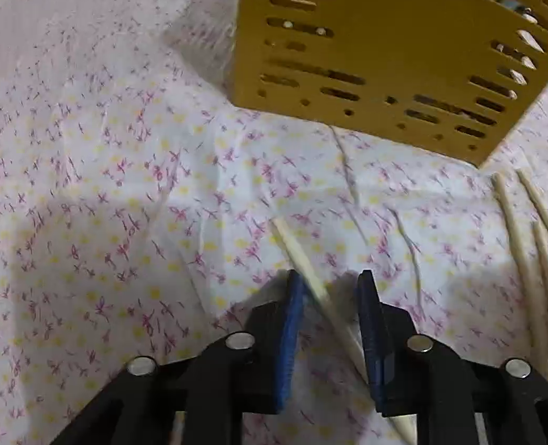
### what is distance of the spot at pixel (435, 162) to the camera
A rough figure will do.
Estimated at 16 centimetres.

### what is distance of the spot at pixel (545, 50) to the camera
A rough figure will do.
Estimated at 9 centimetres.

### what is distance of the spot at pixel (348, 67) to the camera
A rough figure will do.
Estimated at 13 centimetres.

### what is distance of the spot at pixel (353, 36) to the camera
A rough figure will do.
Estimated at 12 centimetres.

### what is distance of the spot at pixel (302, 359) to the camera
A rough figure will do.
Estimated at 11 centimetres.

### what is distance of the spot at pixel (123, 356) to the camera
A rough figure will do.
Estimated at 11 centimetres.

